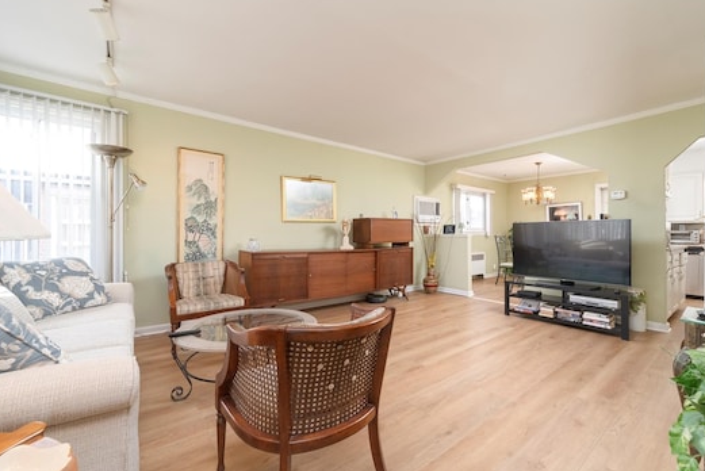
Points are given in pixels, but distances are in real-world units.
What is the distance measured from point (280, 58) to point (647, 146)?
13.4 feet

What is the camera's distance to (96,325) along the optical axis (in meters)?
2.23

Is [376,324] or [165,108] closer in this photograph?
[376,324]

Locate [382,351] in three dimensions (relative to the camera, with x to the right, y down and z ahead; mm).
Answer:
(131, 480, 1286)

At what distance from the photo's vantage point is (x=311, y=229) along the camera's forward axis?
4.85 meters

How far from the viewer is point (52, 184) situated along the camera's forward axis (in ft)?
10.4

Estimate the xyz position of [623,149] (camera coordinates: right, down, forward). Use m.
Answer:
(3.31, -1.04, 3.66)

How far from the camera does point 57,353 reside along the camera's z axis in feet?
3.87

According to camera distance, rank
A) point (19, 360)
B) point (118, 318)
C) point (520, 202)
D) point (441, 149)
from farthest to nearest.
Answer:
point (520, 202) → point (441, 149) → point (118, 318) → point (19, 360)

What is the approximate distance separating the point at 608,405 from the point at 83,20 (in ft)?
14.3

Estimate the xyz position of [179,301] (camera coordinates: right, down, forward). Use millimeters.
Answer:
(-1650, 648, 3204)

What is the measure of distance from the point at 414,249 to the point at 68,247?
4.77 m

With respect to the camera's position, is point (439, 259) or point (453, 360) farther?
point (439, 259)

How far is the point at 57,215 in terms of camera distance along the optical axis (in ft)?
10.5

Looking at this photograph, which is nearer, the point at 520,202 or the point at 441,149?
the point at 441,149

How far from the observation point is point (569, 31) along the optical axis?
7.18 ft

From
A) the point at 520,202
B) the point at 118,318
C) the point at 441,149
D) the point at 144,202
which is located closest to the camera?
the point at 118,318

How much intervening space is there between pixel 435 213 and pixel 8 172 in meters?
5.73

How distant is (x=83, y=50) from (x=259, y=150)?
1864mm

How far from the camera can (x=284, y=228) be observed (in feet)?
15.1

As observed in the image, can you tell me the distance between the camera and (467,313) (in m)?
4.27

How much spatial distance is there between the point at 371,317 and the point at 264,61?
2.52 metres

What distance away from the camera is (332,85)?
3.17m
